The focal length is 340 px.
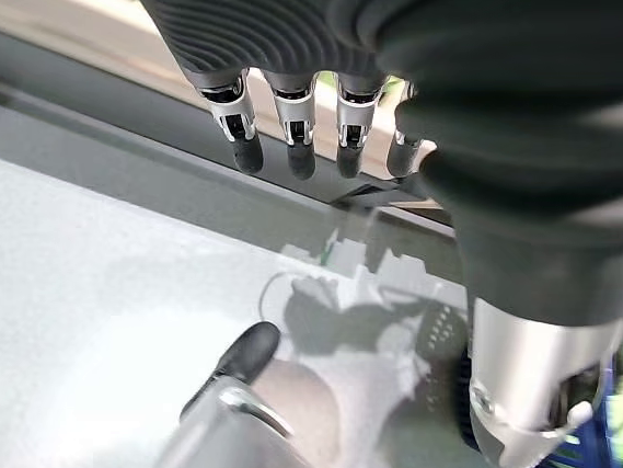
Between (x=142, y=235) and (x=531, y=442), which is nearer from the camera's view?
(x=531, y=442)

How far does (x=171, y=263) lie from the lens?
62.4 centimetres

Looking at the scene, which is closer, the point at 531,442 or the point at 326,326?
the point at 531,442

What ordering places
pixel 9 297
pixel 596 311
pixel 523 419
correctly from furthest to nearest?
1. pixel 9 297
2. pixel 523 419
3. pixel 596 311

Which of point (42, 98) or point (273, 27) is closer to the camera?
point (273, 27)

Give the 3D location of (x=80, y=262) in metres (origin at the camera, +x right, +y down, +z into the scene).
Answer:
(-0.387, 0.049, 0.599)

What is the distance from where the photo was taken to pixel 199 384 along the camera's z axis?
0.58 metres

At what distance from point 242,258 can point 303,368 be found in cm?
23.4

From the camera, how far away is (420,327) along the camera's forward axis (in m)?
0.68

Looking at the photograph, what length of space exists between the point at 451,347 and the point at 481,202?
0.72 metres

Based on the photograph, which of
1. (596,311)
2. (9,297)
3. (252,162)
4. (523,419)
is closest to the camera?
(596,311)

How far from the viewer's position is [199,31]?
76 mm

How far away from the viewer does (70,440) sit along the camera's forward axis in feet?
1.78

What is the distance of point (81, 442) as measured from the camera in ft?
1.78

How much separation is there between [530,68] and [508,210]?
22mm

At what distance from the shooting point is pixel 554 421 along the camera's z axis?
0.255 feet

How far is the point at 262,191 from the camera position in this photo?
0.69 metres

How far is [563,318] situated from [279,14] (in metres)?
0.08

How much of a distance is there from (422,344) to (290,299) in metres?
0.28

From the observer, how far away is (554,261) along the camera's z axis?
2.27 inches

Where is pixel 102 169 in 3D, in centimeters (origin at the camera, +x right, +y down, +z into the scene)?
(-37.2, -11.4, 64.1)

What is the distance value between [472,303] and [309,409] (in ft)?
2.00

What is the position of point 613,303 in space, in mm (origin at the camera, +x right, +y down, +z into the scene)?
(54, 12, 58)
